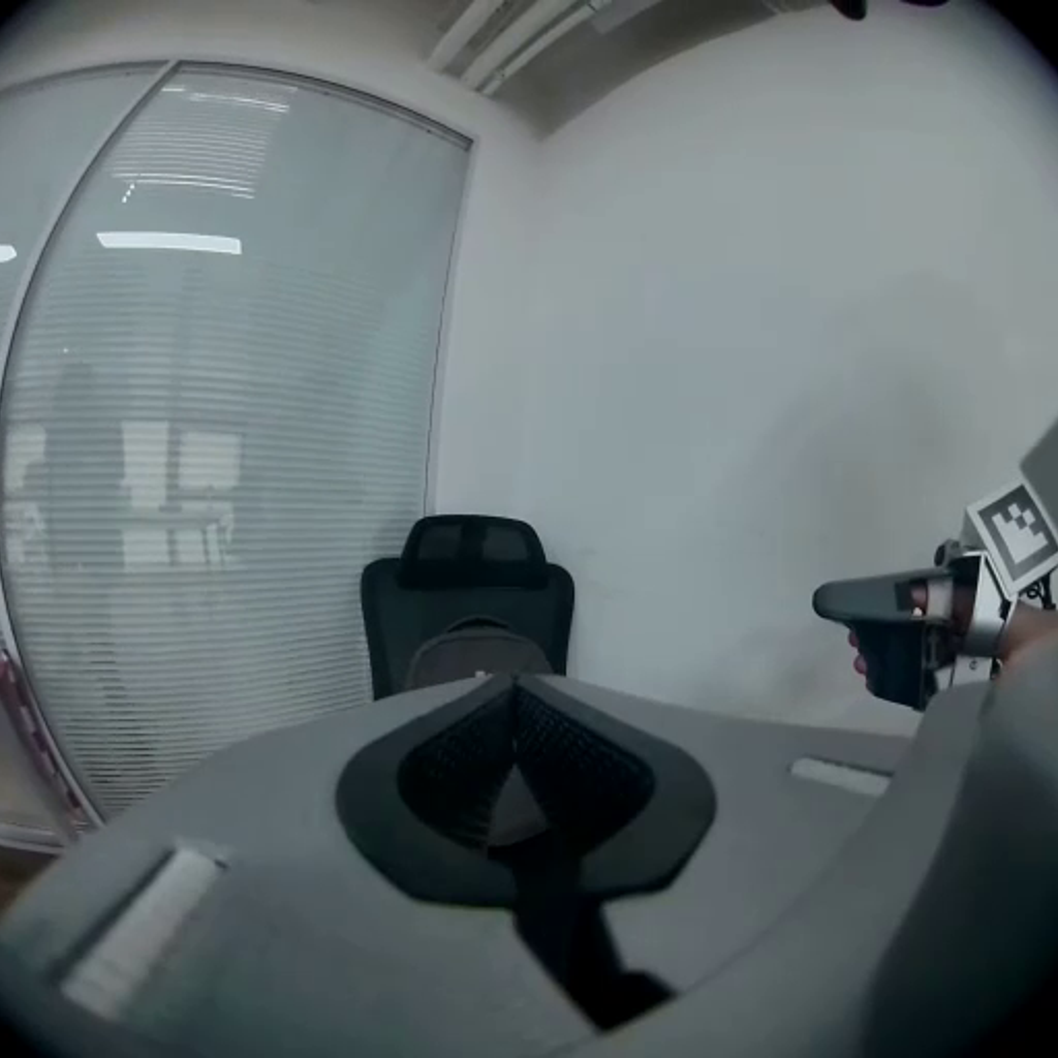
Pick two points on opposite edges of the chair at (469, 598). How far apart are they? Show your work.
Real size ≈ 53.4 cm
Opposite edges: (362, 613), (573, 584)
Size in pixels = √((573 − 362)² + (613 − 584)²) = 213 px
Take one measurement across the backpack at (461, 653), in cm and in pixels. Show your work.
Real size ≈ 27.8 cm
Opposite edges: (410, 660), (538, 645)
Size in pixels = √((538 − 410)² + (660 − 645)²) = 129 px
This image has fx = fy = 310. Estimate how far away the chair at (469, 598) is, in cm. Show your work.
Depth = focal length × real size ÷ size in pixels = 310 × 53.4 ÷ 213 = 77.7 cm
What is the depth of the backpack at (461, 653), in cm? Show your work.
Depth = focal length × real size ÷ size in pixels = 310 × 27.8 ÷ 129 = 66.8 cm
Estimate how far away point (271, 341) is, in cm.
52.7
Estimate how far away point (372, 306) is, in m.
0.651
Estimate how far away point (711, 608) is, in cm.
56.5
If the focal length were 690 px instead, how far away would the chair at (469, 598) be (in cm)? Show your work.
Depth = focal length × real size ÷ size in pixels = 690 × 53.4 ÷ 213 = 173.0 cm
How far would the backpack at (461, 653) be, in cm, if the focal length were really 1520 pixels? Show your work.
Depth = focal length × real size ÷ size in pixels = 1520 × 27.8 ÷ 129 = 327.6 cm
